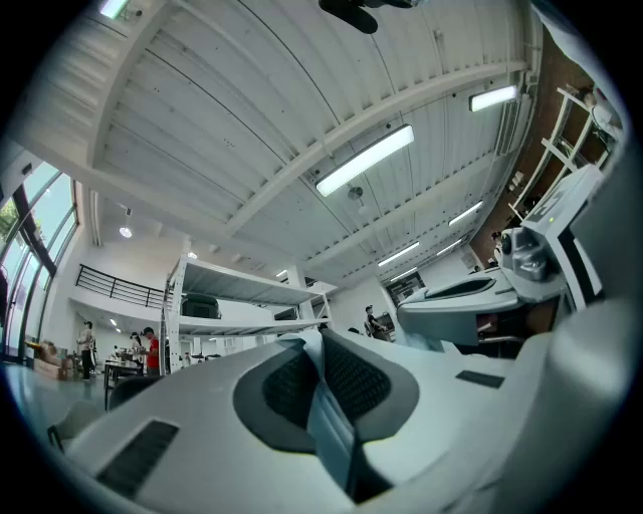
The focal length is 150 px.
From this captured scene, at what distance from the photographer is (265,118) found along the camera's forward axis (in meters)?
1.070

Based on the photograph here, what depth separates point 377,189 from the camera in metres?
2.151

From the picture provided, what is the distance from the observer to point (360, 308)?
491.7 centimetres

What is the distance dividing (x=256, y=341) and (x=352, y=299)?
3450 mm

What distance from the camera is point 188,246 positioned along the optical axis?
0.906 meters

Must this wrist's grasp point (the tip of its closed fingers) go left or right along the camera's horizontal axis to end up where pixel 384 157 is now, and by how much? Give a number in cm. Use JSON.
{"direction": "right", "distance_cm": 65.0}

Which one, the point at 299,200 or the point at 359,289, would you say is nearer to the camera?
the point at 299,200

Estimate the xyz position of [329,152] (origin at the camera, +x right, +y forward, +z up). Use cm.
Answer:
(7.9, 132.8, 100.2)

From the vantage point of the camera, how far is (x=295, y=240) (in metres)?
2.696

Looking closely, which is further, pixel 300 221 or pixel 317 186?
pixel 300 221

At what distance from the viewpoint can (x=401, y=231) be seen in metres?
3.239

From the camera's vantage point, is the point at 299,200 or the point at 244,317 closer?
the point at 299,200

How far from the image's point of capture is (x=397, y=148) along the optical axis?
1288 mm

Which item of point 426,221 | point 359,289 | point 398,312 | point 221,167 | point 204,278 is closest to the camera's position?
point 398,312

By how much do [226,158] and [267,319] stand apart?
3.775m

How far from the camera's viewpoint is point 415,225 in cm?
315.9

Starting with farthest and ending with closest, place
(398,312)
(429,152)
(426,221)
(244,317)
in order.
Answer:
(244,317) > (426,221) > (429,152) > (398,312)

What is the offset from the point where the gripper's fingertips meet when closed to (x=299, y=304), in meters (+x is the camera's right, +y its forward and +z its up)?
(-0.372, 2.421, -0.827)

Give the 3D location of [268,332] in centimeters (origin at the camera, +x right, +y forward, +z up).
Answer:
(-66.0, 173.9, -100.2)

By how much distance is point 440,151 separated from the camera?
5.581 feet

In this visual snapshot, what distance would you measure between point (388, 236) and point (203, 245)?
6.381 meters

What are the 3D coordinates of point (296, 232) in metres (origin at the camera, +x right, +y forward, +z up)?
(-0.409, 2.536, 0.364)

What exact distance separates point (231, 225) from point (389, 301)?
15.943 ft

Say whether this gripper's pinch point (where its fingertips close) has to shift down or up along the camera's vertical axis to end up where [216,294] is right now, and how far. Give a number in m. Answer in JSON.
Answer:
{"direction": "down", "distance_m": 0.393}

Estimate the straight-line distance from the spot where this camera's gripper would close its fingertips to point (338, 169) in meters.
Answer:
1.561

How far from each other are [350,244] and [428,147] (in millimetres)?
2137

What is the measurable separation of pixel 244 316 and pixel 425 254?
576.6 cm
